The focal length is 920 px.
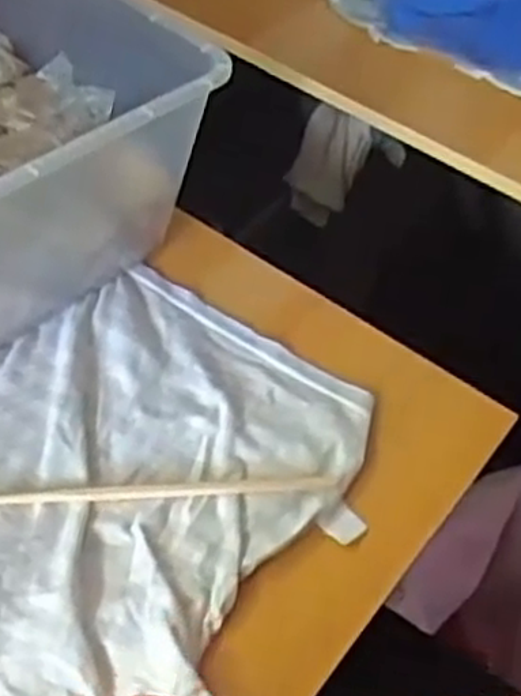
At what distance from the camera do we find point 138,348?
1.789 feet

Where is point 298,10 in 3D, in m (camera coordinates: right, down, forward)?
(0.031, -0.276, 0.741)

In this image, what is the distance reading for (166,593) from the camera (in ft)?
1.469

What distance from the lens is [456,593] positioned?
2.645 ft

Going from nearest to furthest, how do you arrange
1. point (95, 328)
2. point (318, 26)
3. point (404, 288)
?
point (95, 328), point (318, 26), point (404, 288)

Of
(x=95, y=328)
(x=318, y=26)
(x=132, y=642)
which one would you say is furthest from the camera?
(x=318, y=26)

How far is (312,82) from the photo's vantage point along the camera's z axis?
2.282 feet

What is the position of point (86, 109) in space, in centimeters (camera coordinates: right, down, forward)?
(-11.7, -16.0, 60.3)

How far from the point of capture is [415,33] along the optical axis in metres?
0.722

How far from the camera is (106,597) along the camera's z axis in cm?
44.9

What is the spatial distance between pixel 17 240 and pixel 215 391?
144mm

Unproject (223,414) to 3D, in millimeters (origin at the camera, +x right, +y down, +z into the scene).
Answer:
(-21, 37, 520)

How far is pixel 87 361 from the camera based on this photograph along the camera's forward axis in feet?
1.765

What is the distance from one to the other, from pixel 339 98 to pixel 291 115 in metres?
0.184

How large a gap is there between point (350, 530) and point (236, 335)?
0.145 m

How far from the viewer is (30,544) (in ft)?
1.514

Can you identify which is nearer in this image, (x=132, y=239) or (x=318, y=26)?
(x=132, y=239)

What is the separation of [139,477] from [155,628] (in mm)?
90

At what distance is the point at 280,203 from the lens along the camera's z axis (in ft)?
3.293

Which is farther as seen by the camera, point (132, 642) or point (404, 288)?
point (404, 288)

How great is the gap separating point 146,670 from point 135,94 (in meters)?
0.352

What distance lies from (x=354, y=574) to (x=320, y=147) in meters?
0.513

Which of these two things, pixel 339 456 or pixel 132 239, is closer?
pixel 339 456
